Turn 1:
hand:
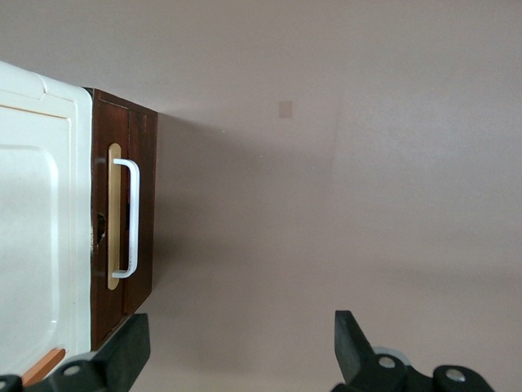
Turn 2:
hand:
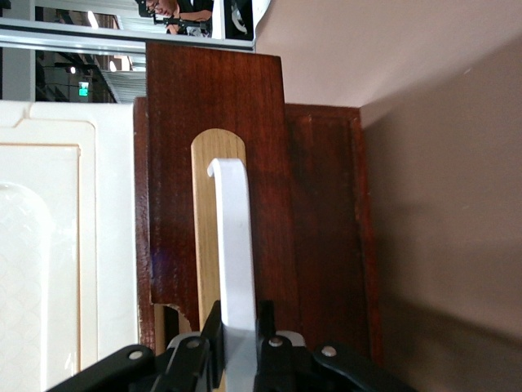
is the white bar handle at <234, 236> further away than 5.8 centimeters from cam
yes

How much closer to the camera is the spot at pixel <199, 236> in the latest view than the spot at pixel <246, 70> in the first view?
39.7 centimeters

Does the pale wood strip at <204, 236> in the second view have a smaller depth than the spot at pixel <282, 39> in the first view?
yes

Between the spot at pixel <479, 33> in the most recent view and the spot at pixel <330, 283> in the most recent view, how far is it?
20.6 centimeters

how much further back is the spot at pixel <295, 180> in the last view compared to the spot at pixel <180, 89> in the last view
10.4 centimeters

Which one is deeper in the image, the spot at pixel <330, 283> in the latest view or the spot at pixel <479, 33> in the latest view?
the spot at pixel <330, 283> in the latest view

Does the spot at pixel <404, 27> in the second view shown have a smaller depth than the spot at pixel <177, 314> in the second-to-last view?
yes

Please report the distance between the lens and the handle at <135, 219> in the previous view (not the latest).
44.6 centimeters

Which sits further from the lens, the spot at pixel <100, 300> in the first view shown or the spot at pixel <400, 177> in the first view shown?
the spot at pixel <400, 177> in the first view shown

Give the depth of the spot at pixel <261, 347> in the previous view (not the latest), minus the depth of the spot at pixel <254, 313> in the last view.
49.8 centimeters

